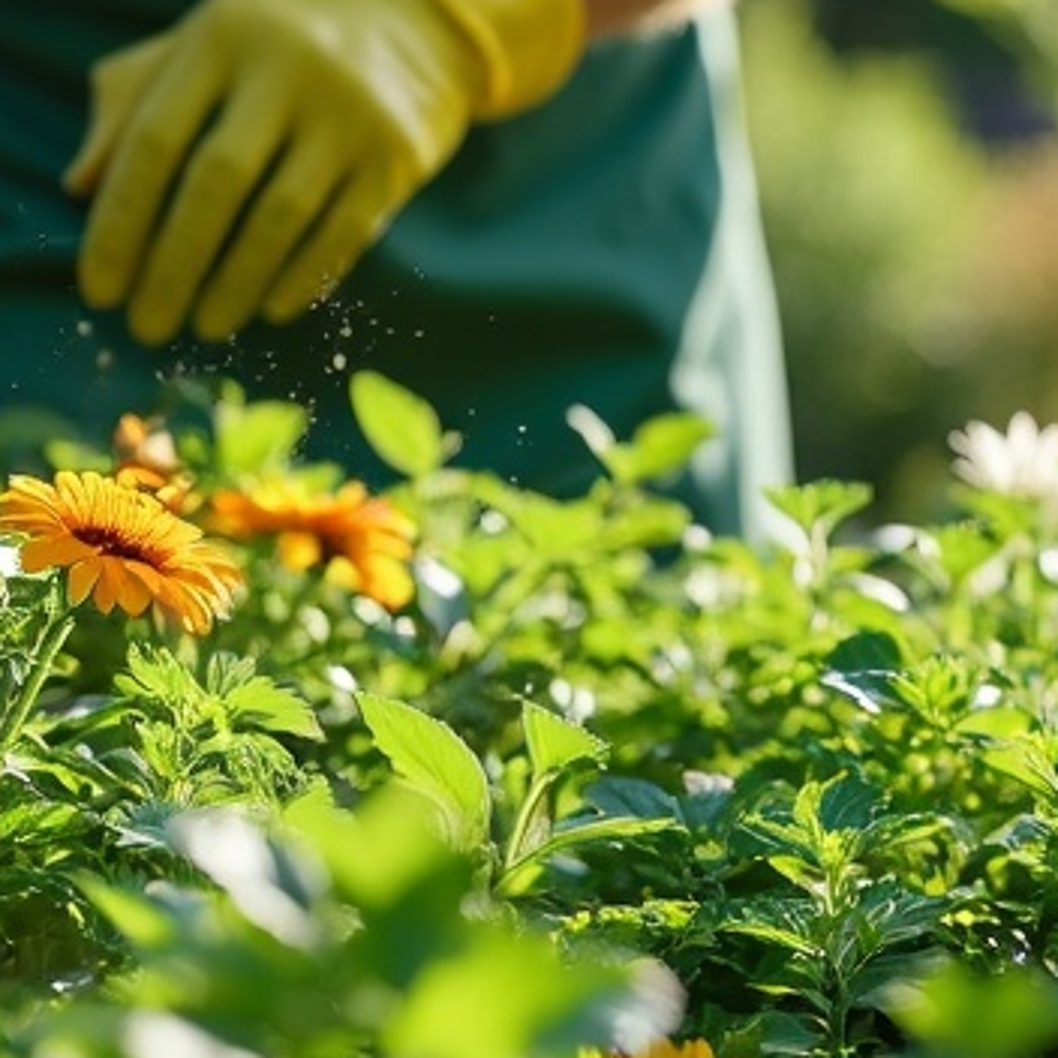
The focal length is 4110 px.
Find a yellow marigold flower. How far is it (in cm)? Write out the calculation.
Location: (115, 548)
Edges: (1, 497), (226, 599)
Apparent size = sqrt((226 - 1)^2 + (599 - 497)^2) = 247 px
Real size: about 6.7 cm
Distance = focal length * real size / apparent size = 4110 * 6.7 / 247 = 111.5 cm
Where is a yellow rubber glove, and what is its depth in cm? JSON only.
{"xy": [314, 112], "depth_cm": 155.2}
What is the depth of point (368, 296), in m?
1.650
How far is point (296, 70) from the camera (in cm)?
154.2
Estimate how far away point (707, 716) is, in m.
1.277
